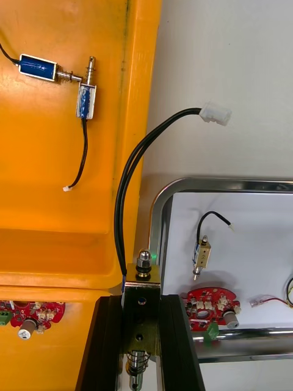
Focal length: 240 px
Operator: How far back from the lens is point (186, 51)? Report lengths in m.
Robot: Depth: 0.223 metres.
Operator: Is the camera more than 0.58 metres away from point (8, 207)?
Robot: nope
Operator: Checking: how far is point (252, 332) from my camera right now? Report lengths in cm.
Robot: The camera is 34.5 centimetres from point (252, 332).
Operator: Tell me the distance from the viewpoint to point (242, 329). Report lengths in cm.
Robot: Maybe 34.5 centimetres.
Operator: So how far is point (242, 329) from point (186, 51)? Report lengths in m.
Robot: About 0.370 metres.
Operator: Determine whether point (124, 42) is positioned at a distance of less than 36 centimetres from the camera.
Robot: yep
